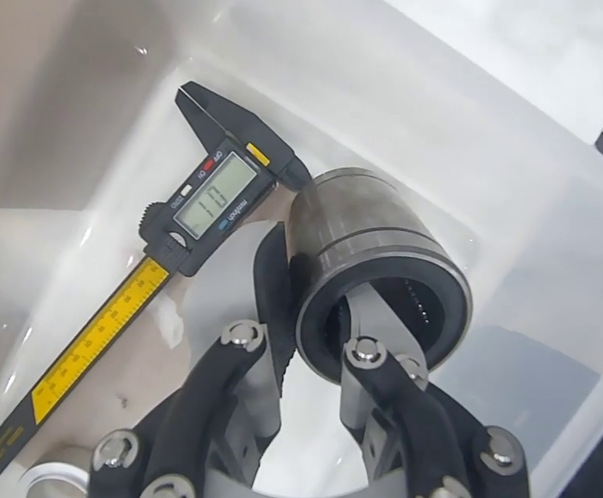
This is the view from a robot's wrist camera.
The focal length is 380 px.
(1) Who's closer to the camera, pixel <218, 428> or pixel <330, 318>?
Solution: Pixel <218, 428>
(2) does the camera sit more than 1 inch from pixel <212, 411>
Solution: Yes
(3) What's the z-distance of pixel <522, 8> from the camera in inches? Say it as you would aloud.
Solution: Seven inches
(4) Can you estimate how far pixel <226, 427> is from pixel <19, 68> in inches? Say it as you would aloud.
Solution: Four inches
(5) please estimate depth for pixel <226, 427>
In inches, please. Say it as you would aloud.
Solution: Three inches
(6) From where this photo was taken, how far away is pixel <1, 189> in inches? Say it as you would aloud.
Solution: Five inches
(7) camera to pixel <19, 68> distance pls
In inches, please. Say it as you would aloud.
Solution: Four inches
